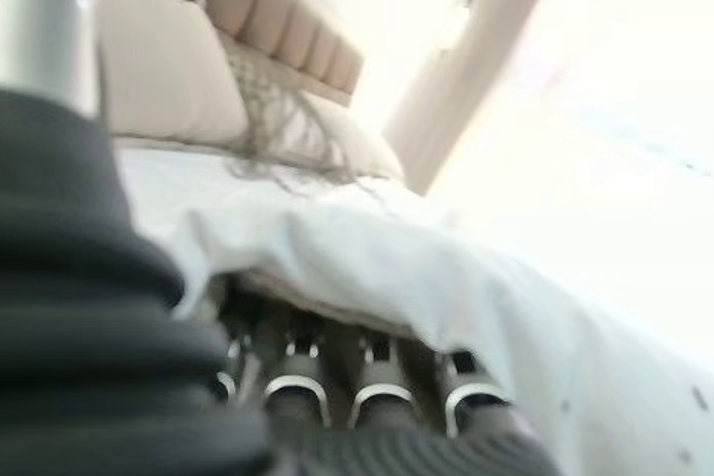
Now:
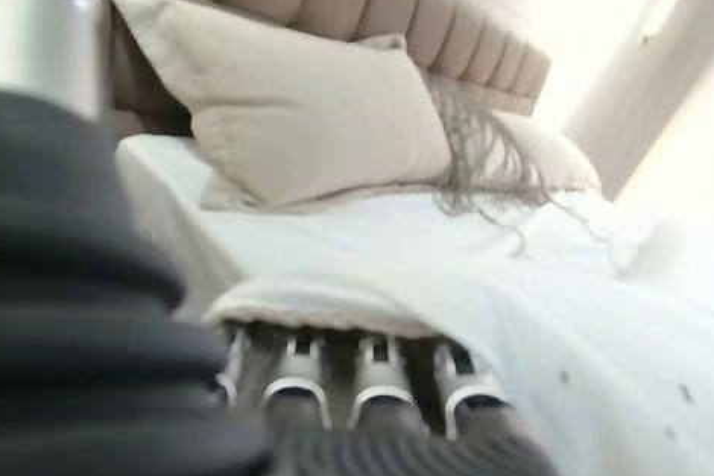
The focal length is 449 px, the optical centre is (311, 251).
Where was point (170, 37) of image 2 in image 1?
out of view
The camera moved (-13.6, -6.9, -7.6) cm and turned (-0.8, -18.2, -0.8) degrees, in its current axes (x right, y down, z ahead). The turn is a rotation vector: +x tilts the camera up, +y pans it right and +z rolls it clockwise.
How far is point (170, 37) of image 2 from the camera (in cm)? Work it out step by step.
In image 1: out of view, so can't triangulate
Estimated depth: about 67.0 cm
